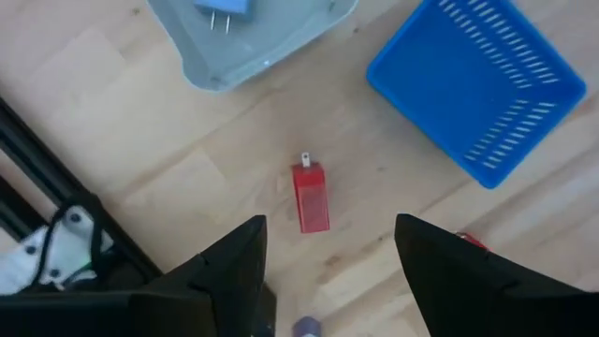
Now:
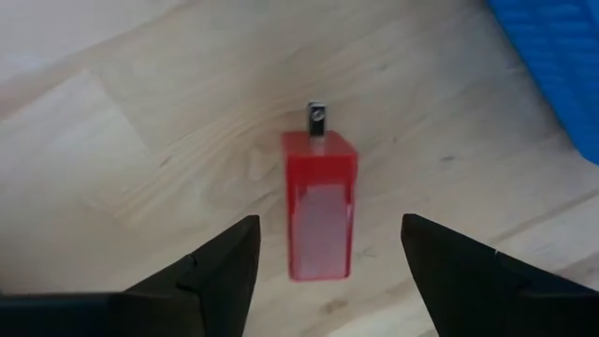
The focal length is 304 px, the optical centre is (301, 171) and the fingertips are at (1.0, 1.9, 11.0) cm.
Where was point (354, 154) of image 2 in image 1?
[322, 171]
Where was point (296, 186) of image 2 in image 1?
[299, 188]
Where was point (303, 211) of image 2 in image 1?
[303, 196]
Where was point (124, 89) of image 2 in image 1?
[216, 154]
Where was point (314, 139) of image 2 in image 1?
[305, 167]
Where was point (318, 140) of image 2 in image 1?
[307, 167]
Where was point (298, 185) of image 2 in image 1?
[299, 188]
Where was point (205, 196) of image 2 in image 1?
[256, 202]
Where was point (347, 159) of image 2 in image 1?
[320, 173]
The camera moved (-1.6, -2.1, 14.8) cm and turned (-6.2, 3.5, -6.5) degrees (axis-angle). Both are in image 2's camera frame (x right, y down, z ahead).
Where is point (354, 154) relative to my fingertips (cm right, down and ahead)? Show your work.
In image 1: (322, 171)
Lens distortion: small
With the camera's turn undone = (322, 171) rotated by (6.2, -3.5, 6.5) degrees = (305, 139)
Parallax in x = 305 - 354 = -49 px
Pixels from centre = 305 - 301 = 4 px
Depth = (focal length · move right - pixels from centre · move ahead) / parallax = (304 · (-1.6) - 4 · 14.8) / (-49) = (-486.4 - 59.2) / (-49) = -545.6 / (-49) = 11.1 cm
Right of the camera = (x - centre x) · depth / focal length = (354 - 301) · 11.1 / 304 = 1.9 cm
Down from the camera = (y - centre y) · depth / focal length = (154 - 171) · 11.1 / 304 = -0.6 cm
From the fingertips = (right, down, depth) - fingertips = (1.9, -0.6, 11.1) - (1.0, 1.9, 11.0) = (0.9, -2.5, 0.1) cm
Between the fingers? no
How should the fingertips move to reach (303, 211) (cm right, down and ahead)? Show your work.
In image 1: (303, 196)
Lens distortion: small
With the camera's turn undone = (303, 196) rotated by (6.2, -3.5, 6.5) degrees = (283, 162)
Parallax in y = 162 - 211 = -49 px
Pixels from centre = 162 - 171 = -9 px
Depth = (focal length · move down - pixels from centre · move ahead) / parallax = (304 · (-2.1) - (-9) · 14.8) / (-49) = (-638.4 - (-133.2)) / (-49) = -505.2 / (-49) = 10.3 cm
Right of the camera = (x - centre x) · depth / focal length = (303 - 301) · 10.3 / 304 = 0.1 cm
Down from the camera = (y - centre y) · depth / focal length = (211 - 171) · 10.3 / 304 = 1.4 cm
From the fingertips = (right, down, depth) - fingertips = (0.1, 1.4, 10.3) - (1.0, 1.9, 11.0) = (-0.9, -0.5, -0.7) cm
Between the fingers? yes
